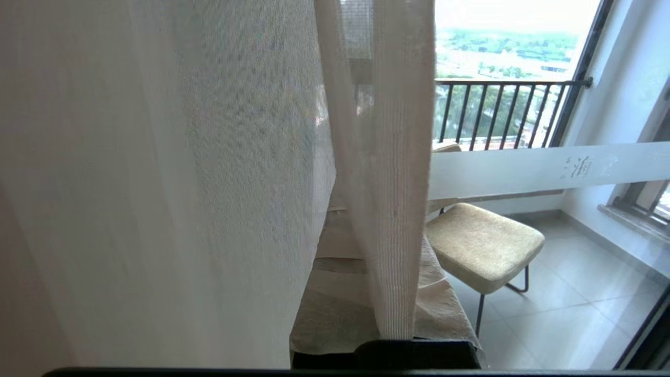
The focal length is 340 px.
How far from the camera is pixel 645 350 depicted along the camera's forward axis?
800 mm

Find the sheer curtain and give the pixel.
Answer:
(390, 272)
